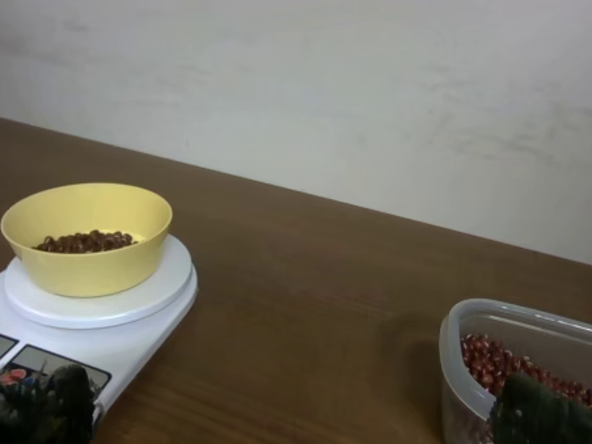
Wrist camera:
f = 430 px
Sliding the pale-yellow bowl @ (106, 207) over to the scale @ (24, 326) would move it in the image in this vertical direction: down.
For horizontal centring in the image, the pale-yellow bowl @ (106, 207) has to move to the right.
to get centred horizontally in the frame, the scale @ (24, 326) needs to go right.
